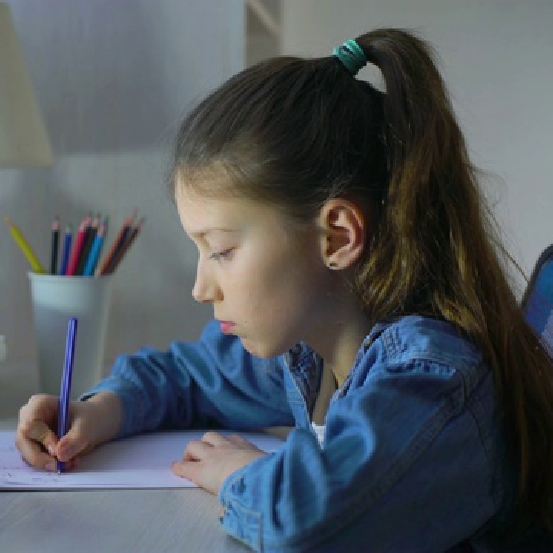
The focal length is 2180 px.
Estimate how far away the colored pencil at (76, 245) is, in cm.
241.0
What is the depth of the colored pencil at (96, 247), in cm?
241.3
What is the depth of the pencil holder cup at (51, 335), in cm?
238.7
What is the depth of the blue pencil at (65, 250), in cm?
241.7
